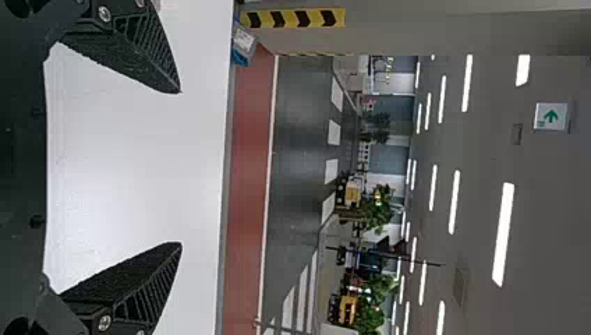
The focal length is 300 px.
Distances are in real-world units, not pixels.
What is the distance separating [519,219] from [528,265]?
531mm

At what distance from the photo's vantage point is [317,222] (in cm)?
638.9

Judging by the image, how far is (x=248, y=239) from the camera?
2935 mm

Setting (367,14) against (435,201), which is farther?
(435,201)

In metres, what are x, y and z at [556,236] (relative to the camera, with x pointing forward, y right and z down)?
(2.731, 2.339, 0.639)

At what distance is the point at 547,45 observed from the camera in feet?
7.458

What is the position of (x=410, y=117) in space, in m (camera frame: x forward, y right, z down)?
(10.485, 3.836, -1.677)

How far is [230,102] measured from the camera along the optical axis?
91.79 inches

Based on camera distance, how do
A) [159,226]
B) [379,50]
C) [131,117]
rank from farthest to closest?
[379,50]
[159,226]
[131,117]

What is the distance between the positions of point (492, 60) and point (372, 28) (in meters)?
3.580

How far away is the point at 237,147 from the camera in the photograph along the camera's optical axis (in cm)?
254.2

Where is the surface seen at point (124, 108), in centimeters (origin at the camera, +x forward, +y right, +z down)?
(38.2, -22.3, -7.4)

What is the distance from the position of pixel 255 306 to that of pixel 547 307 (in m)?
2.821

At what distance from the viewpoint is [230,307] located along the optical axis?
2666mm

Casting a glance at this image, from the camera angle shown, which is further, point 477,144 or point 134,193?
point 477,144

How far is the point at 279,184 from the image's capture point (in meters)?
3.759

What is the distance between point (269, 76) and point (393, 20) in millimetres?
1412

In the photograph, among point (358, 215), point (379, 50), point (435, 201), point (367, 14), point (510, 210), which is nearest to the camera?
point (367, 14)

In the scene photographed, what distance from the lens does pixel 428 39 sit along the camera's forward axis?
2360 millimetres

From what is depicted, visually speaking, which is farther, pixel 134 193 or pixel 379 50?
pixel 379 50

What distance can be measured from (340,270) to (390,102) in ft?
19.643

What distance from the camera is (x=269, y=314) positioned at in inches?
148.70

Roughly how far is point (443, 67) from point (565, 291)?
685.4 centimetres
